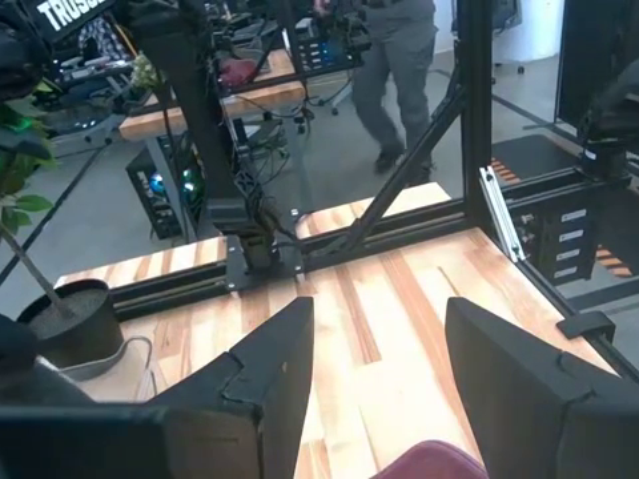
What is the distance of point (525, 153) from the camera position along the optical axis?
2.718 m

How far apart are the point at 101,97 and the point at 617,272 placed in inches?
188.41

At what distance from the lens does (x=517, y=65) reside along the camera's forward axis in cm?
418.1

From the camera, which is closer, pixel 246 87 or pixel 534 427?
pixel 534 427

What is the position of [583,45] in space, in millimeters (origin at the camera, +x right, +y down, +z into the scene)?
(1665, -1221, 2612)

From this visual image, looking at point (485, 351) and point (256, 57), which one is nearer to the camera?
point (485, 351)

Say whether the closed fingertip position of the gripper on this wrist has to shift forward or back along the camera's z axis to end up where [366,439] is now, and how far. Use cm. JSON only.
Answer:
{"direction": "forward", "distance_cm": 33.5}

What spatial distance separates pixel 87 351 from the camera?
0.569 meters

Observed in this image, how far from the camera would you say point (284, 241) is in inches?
28.32

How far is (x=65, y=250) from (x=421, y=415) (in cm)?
294.6

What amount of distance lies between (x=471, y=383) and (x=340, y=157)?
3138 millimetres

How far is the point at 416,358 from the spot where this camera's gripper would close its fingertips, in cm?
43.9

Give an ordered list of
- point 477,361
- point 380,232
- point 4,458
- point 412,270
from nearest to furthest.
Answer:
point 4,458
point 477,361
point 412,270
point 380,232

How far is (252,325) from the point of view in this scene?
631mm

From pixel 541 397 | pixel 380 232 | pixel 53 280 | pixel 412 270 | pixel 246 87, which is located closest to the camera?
pixel 541 397

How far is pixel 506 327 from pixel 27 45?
0.380 metres

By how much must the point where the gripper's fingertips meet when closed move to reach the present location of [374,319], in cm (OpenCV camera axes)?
(6.0, 9.0, 47.8)

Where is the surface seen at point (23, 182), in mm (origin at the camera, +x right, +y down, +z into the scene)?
(-306, -59, 461)

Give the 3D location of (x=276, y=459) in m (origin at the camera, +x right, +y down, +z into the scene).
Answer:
(-0.007, 0.036, 0.070)

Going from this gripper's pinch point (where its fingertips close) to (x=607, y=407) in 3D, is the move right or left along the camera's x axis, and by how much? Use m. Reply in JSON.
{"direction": "right", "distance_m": 0.021}

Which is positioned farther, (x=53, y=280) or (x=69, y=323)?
(x=53, y=280)

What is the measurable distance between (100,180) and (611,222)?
3.824m

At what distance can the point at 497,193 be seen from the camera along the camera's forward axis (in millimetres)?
649

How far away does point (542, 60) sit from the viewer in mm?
4036

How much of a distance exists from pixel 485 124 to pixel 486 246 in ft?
0.619

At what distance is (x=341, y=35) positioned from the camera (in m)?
1.808

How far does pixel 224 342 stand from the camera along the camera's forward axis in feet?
2.015
